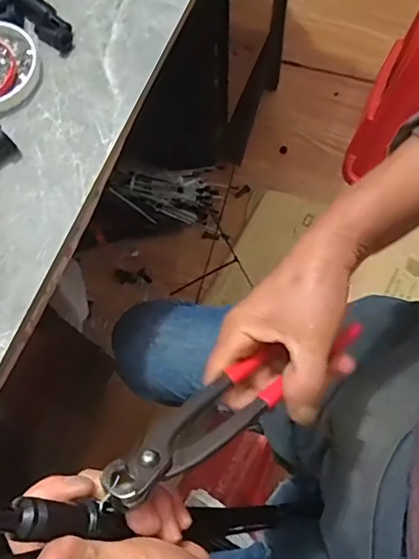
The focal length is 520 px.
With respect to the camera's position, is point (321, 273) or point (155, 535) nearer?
point (155, 535)

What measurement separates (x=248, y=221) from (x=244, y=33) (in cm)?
66.5

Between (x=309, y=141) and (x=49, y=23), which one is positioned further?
(x=309, y=141)

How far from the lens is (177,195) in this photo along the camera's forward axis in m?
1.29

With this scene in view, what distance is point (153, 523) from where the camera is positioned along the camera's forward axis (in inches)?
10.45

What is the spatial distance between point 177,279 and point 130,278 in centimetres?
11.6

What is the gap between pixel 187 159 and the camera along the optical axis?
1.41 metres

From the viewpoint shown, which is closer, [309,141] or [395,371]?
[395,371]

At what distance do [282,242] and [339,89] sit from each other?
54.8 cm

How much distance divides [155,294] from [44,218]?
87.2 centimetres

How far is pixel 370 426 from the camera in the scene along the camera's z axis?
42.3 cm

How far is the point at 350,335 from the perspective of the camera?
0.36m

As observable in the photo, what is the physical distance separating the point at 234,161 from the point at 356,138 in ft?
1.03

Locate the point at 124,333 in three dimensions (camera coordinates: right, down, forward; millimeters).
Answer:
(-101, 64, 613)

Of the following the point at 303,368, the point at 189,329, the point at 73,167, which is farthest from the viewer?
the point at 189,329

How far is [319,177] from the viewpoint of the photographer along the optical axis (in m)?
1.37

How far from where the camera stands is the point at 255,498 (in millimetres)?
973

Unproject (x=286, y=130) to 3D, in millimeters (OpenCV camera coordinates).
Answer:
(209, -405, 1428)

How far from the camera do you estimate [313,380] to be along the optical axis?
0.973ft

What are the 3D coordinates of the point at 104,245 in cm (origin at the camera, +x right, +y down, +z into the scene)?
(-26.1, -8.5, 128.7)

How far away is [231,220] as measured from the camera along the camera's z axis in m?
1.32

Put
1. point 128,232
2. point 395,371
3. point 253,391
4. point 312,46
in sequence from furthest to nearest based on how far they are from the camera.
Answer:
1. point 312,46
2. point 128,232
3. point 395,371
4. point 253,391

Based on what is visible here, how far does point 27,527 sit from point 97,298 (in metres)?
1.08
